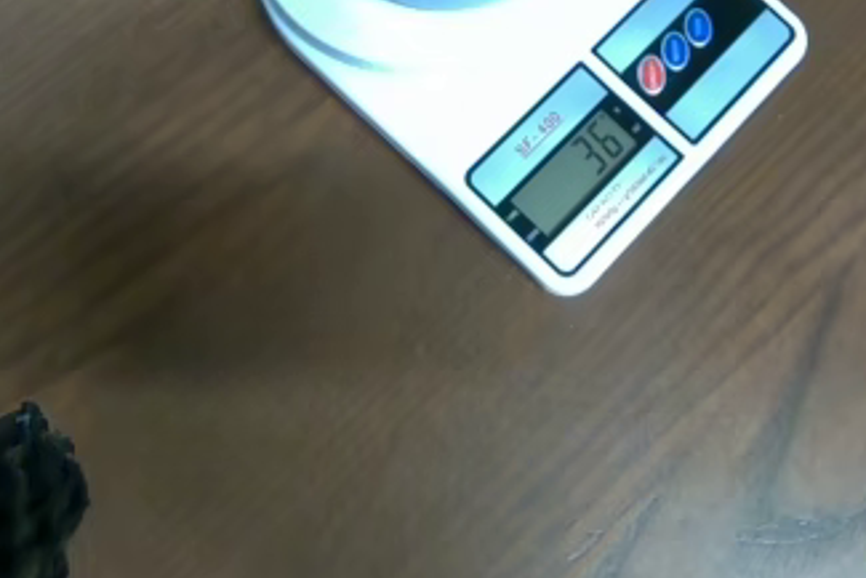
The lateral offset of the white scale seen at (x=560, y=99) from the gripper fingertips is 3 cm right.
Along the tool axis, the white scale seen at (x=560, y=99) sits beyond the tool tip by 25 cm.
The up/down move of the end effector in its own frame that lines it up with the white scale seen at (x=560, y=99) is 5 cm down.
